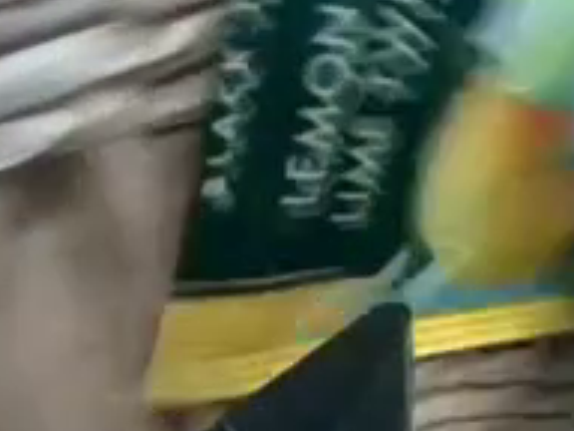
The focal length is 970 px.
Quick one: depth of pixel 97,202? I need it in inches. That's 3.6 in.
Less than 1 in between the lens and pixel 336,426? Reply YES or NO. NO.
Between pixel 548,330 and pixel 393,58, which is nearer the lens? The closer one is pixel 393,58.
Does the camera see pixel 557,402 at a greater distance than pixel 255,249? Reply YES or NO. YES.
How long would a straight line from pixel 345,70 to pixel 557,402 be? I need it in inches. My estimate is 2.5 in.
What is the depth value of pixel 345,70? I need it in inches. 3.9 in from the camera.
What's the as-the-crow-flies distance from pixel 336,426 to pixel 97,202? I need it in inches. I'd say 1.2 in.
